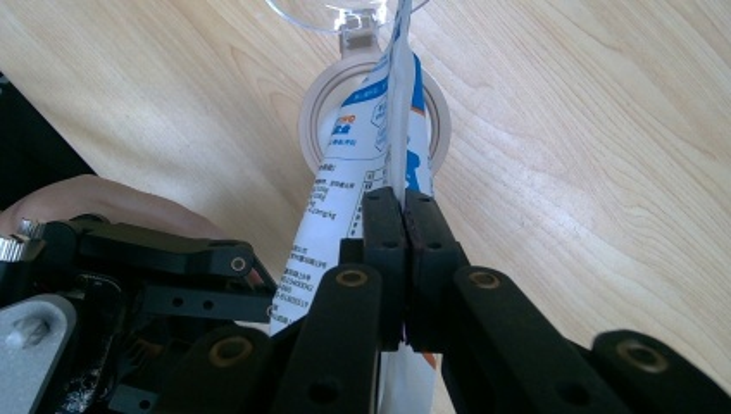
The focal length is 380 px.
Between the spot at pixel column 473, row 280 and the white-and-blue pouch at column 362, row 164, the one that comes first in depth is the spot at pixel column 473, row 280.
Between the spot at pixel column 454, row 318 and the spot at pixel column 147, row 388, the more distant from the lens is the spot at pixel column 147, row 388.
The spot at pixel column 335, row 175 appears at a camera distance of 14.7 cm.
Seen from the camera, the spot at pixel column 693, row 294 lies at a depth of 29.5 cm.
The estimated depth of the spot at pixel column 316, row 43 from the camera is 28.4 cm.
